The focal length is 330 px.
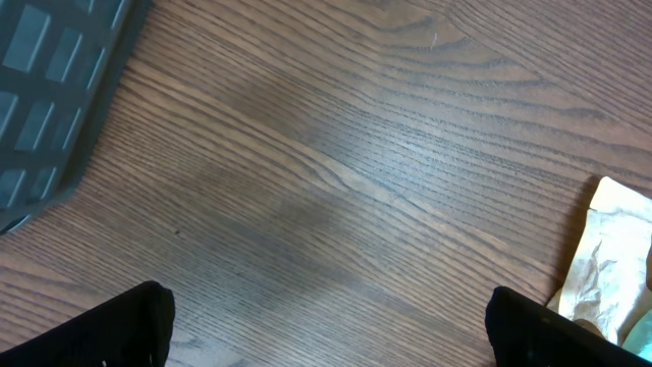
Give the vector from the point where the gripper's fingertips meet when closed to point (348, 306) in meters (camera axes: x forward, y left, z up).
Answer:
(0.151, -0.017, -0.057)

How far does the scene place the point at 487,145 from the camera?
0.797ft

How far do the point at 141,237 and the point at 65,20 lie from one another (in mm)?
142

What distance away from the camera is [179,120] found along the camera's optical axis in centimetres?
23.2

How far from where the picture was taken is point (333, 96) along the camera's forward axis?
23.6 centimetres

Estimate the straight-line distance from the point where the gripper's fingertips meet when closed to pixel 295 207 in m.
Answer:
0.147

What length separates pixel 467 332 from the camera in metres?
0.251

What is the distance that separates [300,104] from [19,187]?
6.43 inches

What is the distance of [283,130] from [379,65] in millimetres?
83

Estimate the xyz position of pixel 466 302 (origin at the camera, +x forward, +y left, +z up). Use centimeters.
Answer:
(25.0, -10.6, -8.9)

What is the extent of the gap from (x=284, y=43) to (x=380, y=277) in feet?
0.599

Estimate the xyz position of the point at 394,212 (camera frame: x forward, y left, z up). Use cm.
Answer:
(24.3, -5.0, -2.1)

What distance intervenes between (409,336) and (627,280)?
0.573ft

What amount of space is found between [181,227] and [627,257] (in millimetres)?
336

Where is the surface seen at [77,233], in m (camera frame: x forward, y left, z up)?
(0.234, 0.178, -0.035)

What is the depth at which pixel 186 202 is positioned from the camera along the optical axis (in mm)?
236

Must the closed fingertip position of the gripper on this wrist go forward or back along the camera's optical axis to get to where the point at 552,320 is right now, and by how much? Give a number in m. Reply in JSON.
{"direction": "back", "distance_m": 0.023}

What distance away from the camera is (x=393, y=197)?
24.2 cm

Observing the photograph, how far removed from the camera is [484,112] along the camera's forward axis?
241 millimetres

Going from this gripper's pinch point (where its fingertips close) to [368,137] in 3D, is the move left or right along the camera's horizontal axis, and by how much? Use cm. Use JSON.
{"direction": "right", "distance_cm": 3.1}

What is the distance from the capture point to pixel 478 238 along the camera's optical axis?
0.247 m

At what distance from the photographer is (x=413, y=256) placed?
9.67 inches
